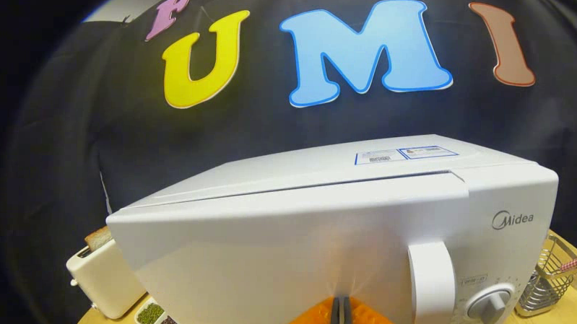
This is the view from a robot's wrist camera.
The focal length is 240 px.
How much farther away does the point at (236, 51) sit than the point at (383, 93) (millimeters)?
=> 101
What's the straight distance from the point at (241, 320) over to the point at (466, 192) (millimeters)?
=> 200
What's the straight distance from the point at (383, 93) over to the point at (236, 51) (millimeters)?
=> 386
camera to the point at (466, 192) distance pls
Report lengths in millimeters.
=> 84
Tell me which of the point at (241, 320) and the point at (417, 196) sits nearer to the lens.
=> point at (417, 196)
